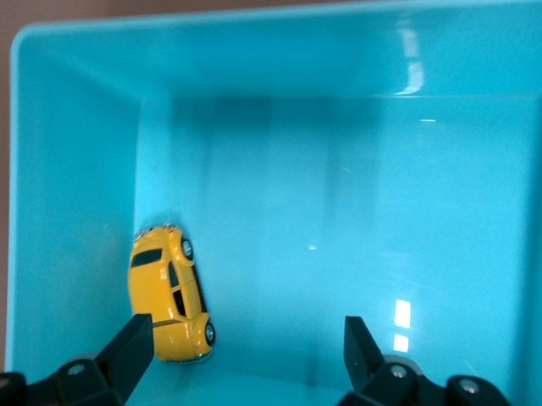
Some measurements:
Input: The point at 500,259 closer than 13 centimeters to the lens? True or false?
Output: false
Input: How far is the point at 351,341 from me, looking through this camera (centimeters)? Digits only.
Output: 13.3
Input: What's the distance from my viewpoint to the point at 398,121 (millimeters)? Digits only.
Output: 227
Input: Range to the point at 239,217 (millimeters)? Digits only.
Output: 255
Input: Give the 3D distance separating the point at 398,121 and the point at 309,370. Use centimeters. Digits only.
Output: 19.3
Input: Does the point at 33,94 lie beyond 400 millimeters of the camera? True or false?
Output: false
